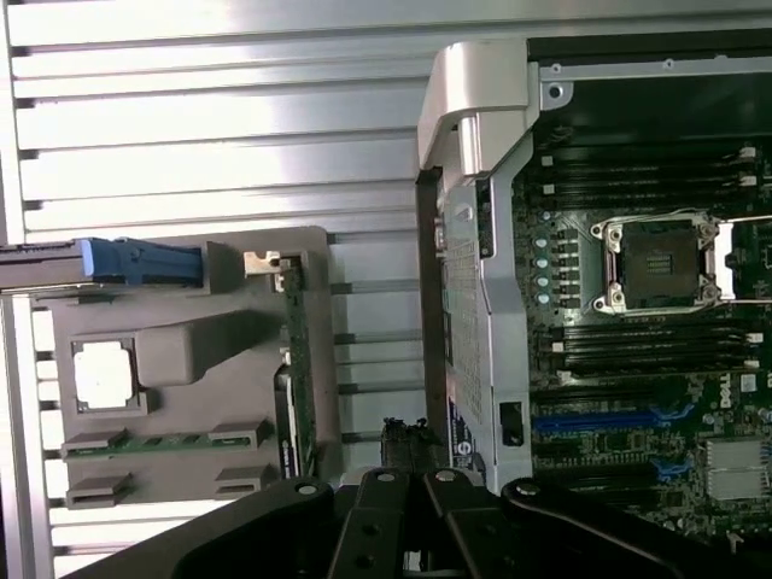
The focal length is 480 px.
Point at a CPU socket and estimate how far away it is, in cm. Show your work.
Pixel: (664, 259)
Edge pixels: (604, 266), (723, 261)
Span in the image = √((723 - 604)² + (266 - 261)²) = 119 px
True span ≈ 8.7 cm
Depth = focal length · true span / span in the image = 480 · 8.7 / 119 = 35.1 cm
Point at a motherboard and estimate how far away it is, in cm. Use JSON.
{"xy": [644, 238], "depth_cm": 35.5}
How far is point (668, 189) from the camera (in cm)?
35.3
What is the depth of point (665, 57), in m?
0.206
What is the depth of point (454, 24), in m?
0.368
